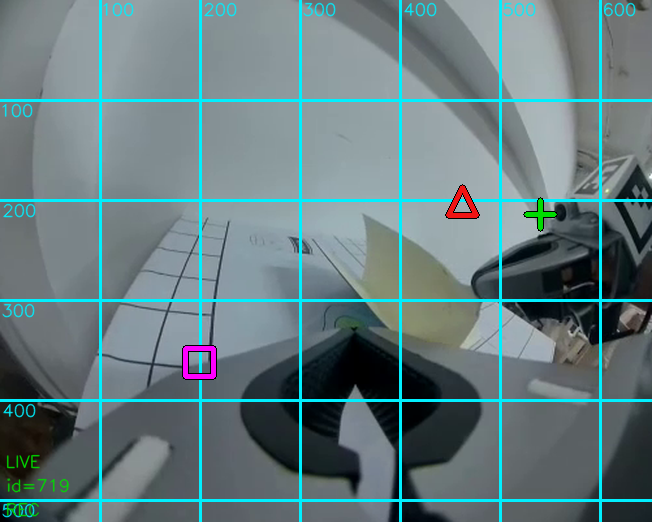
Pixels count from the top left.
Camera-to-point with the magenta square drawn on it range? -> Maybe 15.9 cm.
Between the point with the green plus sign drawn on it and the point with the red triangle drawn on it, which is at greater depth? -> I think the point with the green plus sign drawn on it.
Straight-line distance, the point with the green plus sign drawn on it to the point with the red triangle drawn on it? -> roughly 223.3 cm
